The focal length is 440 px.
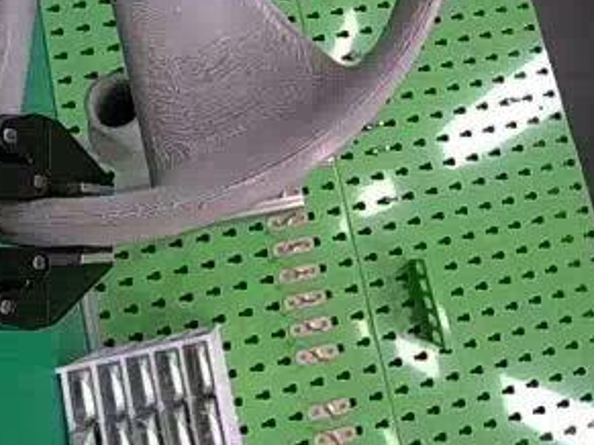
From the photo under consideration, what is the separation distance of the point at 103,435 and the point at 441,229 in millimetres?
665

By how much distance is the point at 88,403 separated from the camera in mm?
611

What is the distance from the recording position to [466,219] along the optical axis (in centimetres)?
85.9

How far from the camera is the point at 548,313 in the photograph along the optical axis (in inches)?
33.47

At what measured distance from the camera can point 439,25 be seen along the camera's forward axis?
908 mm

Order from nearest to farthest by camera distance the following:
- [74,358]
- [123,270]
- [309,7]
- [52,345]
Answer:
[52,345] → [74,358] → [123,270] → [309,7]

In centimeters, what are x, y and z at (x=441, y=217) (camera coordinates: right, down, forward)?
(28.2, -1.0, 86.2)

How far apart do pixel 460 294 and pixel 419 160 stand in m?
0.271

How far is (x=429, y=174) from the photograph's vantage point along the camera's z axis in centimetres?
86.4

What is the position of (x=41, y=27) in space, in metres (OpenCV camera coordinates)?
(-0.484, -0.370, 0.820)

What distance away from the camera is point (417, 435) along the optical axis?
2.609 feet

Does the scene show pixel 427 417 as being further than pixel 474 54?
No

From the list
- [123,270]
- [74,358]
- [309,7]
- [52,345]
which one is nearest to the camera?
[52,345]

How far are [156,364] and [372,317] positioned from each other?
392mm

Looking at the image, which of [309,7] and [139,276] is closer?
[139,276]

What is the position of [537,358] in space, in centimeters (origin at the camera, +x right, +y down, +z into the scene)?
(45.7, 25.7, 83.6)

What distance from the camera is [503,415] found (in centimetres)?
81.4

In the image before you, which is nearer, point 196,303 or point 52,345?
point 52,345

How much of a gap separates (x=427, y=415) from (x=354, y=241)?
13.49 inches

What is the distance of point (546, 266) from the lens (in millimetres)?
861

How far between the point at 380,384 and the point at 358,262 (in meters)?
0.226

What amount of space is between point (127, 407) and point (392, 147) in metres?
0.645

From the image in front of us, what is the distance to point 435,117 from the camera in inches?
34.96
